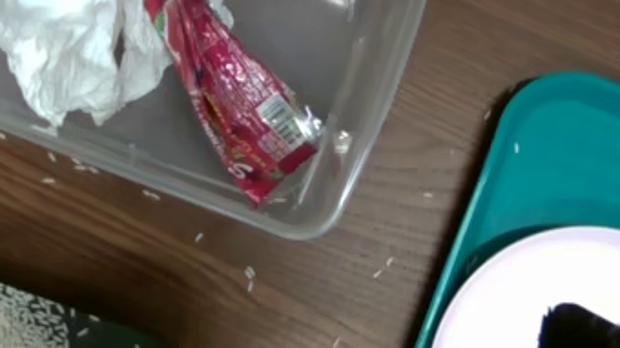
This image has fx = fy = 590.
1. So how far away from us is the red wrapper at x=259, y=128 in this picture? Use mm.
343 millimeters.
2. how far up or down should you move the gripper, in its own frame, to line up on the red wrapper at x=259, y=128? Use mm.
Down: 84 millimeters.
